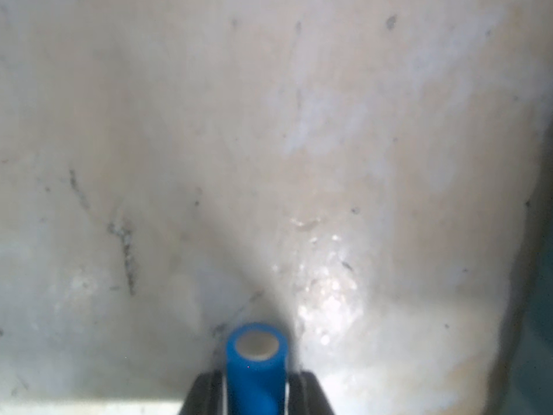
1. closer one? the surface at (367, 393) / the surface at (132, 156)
The surface at (132, 156)
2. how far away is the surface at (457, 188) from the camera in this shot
About 0.091 m
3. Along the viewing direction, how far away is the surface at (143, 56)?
About 0.072 m
